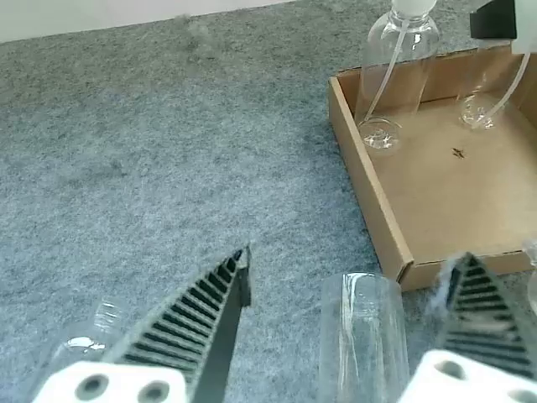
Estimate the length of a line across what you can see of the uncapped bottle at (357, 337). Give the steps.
True size ≈ 4.6 cm
Edges: (320, 337), (405, 337)
Size in the image = 405 − 320 = 85 px
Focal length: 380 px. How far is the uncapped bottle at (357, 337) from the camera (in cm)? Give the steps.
Distance = focal length × true size / size in the image = 380 × 4.6 / 85 = 20.6 cm
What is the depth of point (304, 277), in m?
0.230
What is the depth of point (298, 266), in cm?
23.4
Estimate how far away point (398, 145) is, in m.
0.280
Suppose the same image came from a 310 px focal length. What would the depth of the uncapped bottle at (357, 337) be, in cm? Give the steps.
Distance = focal length × true size / size in the image = 310 × 4.6 / 85 = 16.8 cm
